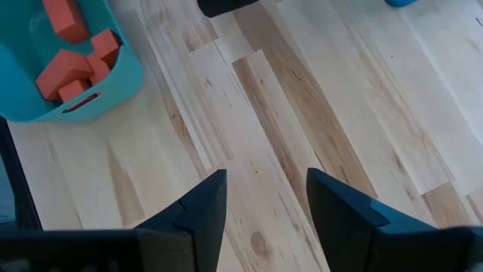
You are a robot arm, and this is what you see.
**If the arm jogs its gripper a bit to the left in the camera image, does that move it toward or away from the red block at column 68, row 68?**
Toward.

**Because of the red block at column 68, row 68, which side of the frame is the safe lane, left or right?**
Right.

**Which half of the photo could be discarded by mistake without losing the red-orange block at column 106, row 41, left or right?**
Right.

